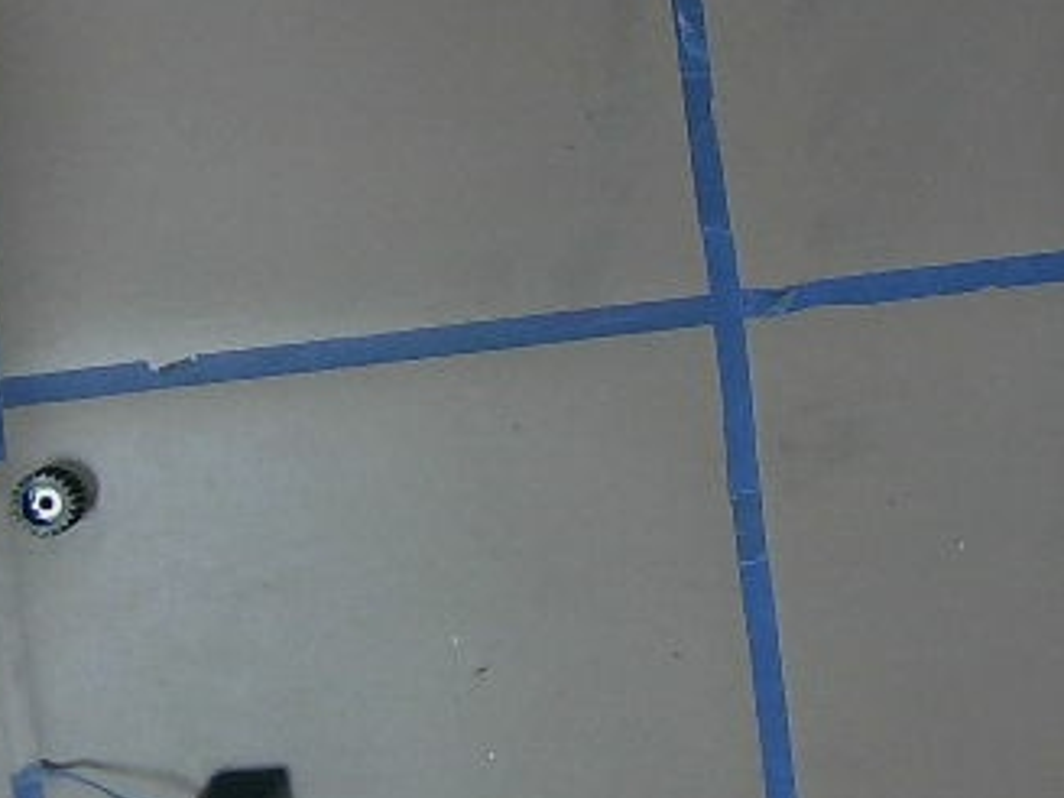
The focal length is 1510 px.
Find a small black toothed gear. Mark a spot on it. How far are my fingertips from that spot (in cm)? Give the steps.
Where the fingertips would meet: pixel (743, 793), depth: about 16.0 cm
Small black toothed gear: pixel (53, 494), depth: about 49.0 cm
Ahead = object depth - fingertip depth = 49.0 - 16.0 = 33.0 cm
Right of the fingertips: about -20.0 cm
Down from the fingertips: about 2.2 cm
Total distance = sqrt(ahead^2 + right^2 + down^2) = sqrt(33.0^2 + (-20.0)^2 + 2.2^2) = 38.7 cm
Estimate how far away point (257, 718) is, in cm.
49.9
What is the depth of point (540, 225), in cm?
49.6
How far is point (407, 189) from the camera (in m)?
0.495
